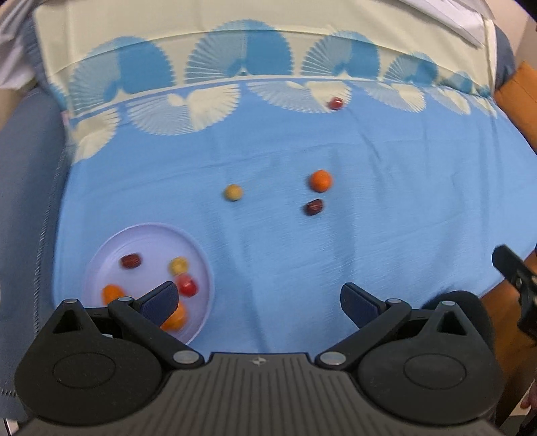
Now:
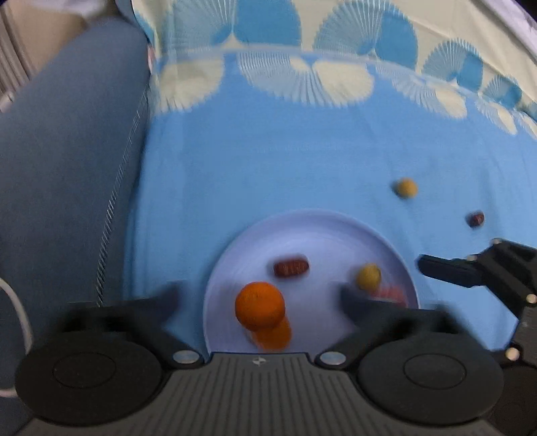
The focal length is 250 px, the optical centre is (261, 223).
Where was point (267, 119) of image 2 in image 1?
[140, 157]
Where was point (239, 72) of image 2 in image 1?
[129, 119]
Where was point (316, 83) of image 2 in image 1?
[185, 114]
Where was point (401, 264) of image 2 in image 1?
[200, 256]
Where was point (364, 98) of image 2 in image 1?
[224, 117]
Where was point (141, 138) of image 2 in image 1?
[60, 186]
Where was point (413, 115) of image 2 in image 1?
[271, 121]
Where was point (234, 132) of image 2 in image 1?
[117, 172]
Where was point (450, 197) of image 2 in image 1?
[287, 191]
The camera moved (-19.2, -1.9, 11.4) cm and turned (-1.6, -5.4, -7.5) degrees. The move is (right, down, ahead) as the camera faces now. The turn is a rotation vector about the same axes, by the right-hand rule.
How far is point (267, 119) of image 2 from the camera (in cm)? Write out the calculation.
Same point in image 1: (140, 157)
Lens distortion: too large to triangulate
Depth ≈ 35.3 cm
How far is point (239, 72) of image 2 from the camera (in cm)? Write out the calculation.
Same point in image 1: (129, 119)
Lens distortion: too large to triangulate
Depth ≈ 40.9 cm
